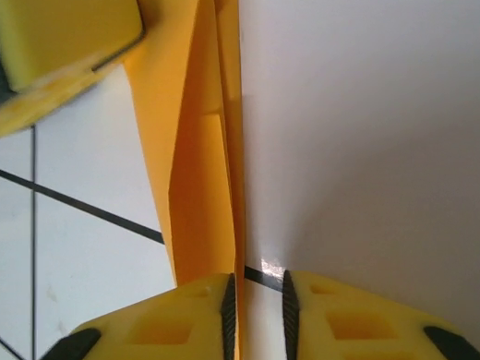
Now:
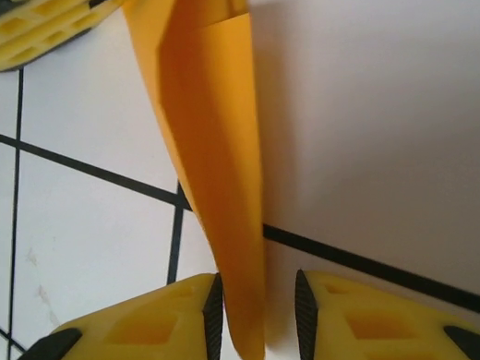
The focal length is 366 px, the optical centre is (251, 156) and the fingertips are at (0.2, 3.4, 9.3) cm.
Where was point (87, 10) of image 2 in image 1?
[90, 73]
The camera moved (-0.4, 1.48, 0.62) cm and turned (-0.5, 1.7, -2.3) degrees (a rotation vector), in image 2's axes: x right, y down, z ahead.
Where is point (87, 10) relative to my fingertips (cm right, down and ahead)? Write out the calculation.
Match in image 1: (90, 73)
Lens distortion: small
With the camera's turn undone = (90, 73) rotated by (0.5, -1.7, 2.3) degrees = (80, 62)
Shift in y = 62 - 10 = 52 px
Pixels from centre = 62 - 156 = -94 px
Depth = (focal length * move down - pixels from centre * move ahead) / shift = (366 * 1.48 - (-94) * 0.62) / 52 = (541.68 - (-58.28)) / 52 = 599.96 / 52 = 11.5 cm
Right of the camera = (x - centre x) * depth / focal length = (87 - 251) * 11.5 / 366 = -5.2 cm
Down from the camera = (y - centre y) * depth / focal length = (10 - 156) * 11.5 / 366 = -4.6 cm
From the fingertips = (right, down, depth) - fingertips = (-5.2, -4.6, 11.5) - (0.2, 3.4, 9.3) = (-5.4, -8.0, 2.2) cm
Between the fingers? no
